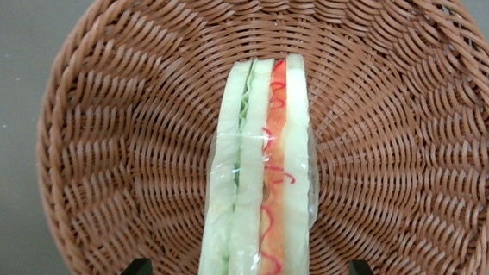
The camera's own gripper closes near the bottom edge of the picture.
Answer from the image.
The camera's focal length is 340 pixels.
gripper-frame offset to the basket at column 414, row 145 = right by 109 mm, up by 48 mm, forward by 83 mm
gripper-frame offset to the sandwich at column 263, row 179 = right by 5 mm, up by 41 mm, forward by 7 mm
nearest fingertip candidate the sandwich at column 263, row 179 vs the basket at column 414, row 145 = the sandwich
